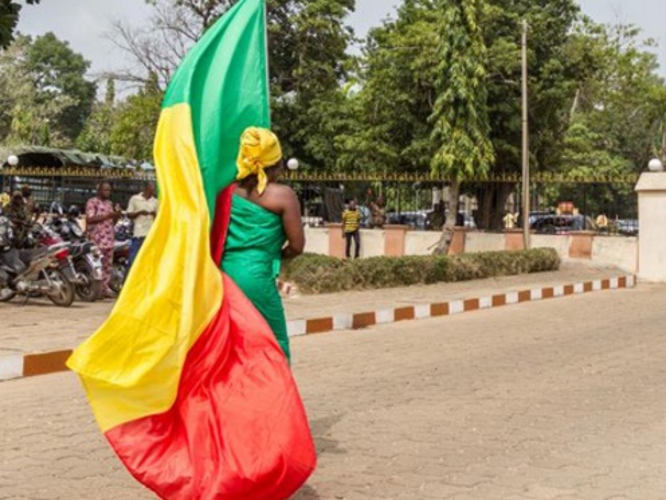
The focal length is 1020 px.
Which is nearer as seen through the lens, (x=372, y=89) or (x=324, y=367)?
(x=324, y=367)

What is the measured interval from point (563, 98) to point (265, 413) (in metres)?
27.8

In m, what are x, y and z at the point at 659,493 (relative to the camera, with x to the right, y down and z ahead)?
(1.56, 1.17, 4.89)

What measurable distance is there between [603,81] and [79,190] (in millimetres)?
30142

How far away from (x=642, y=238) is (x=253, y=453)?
20.4 metres

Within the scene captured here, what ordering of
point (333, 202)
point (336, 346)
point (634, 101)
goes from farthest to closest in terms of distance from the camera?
point (634, 101) > point (333, 202) > point (336, 346)

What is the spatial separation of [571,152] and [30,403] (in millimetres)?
38567

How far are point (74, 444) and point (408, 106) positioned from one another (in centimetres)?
2578

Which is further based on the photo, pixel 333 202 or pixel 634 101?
pixel 634 101

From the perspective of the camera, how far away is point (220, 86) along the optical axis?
5.01m

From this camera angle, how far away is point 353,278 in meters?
17.0

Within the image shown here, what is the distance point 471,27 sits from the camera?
26.0m

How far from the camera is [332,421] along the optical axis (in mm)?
6505

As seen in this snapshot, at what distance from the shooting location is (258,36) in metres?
5.35

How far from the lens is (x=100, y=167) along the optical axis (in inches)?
1233

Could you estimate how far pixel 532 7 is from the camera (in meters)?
31.3

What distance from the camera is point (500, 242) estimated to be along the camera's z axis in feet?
87.2

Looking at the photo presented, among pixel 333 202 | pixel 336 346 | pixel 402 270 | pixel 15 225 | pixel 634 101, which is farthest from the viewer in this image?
pixel 634 101

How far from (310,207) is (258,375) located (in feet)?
80.7

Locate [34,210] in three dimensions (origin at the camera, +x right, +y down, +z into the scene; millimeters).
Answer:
(-5122, -679, 17330)

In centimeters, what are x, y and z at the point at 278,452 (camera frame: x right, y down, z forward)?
(-22, 81, 406)

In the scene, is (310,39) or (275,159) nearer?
(275,159)

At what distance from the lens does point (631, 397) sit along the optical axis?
24.9 ft
